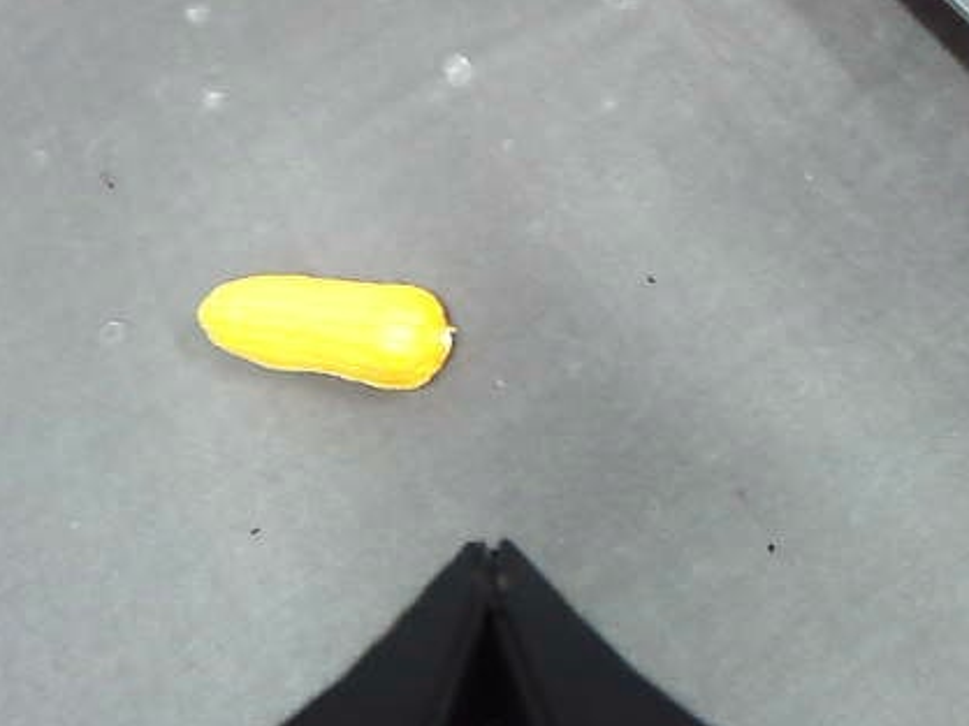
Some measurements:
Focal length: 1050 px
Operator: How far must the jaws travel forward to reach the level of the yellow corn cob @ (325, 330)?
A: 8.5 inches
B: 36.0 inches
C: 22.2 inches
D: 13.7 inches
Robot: D
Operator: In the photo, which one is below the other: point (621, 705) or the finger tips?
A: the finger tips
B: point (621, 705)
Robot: B
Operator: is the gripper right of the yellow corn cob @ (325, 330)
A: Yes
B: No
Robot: A
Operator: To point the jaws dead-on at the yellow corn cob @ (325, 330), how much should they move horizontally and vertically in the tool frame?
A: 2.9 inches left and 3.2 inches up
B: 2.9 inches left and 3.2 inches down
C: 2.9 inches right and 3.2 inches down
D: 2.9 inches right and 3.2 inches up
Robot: B
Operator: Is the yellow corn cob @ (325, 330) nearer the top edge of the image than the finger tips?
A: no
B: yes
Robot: B
